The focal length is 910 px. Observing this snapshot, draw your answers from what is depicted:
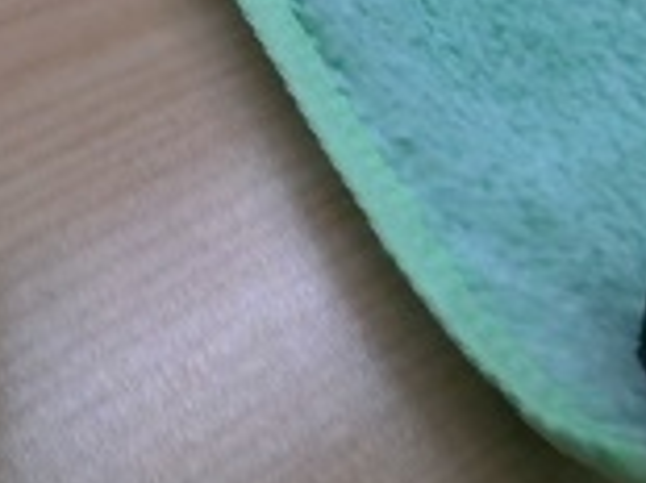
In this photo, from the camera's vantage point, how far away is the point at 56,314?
0.337 feet

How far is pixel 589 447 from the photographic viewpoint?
9.7cm

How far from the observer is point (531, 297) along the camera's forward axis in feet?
0.328

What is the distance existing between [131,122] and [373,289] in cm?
3.7

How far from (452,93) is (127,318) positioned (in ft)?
0.153

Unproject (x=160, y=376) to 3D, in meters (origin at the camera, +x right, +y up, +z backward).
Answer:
(-0.019, -0.015, -0.102)

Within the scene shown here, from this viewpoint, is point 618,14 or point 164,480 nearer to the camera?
point 164,480

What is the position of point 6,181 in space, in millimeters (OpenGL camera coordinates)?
(-39, 7, -108)

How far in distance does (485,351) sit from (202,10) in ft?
0.195

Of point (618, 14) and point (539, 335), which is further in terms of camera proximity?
point (618, 14)

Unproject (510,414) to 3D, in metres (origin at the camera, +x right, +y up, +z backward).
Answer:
(0.020, -0.019, -0.102)

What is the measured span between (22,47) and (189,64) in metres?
0.022

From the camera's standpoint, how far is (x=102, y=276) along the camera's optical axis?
10.5 cm

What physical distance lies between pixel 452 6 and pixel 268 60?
0.96 inches

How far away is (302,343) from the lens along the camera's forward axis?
0.346ft

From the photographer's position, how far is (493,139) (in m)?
0.107

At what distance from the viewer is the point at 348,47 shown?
0.110 metres

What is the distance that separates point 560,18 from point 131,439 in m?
0.074

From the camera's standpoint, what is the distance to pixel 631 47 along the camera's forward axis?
117 millimetres

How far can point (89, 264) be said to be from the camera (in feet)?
0.347
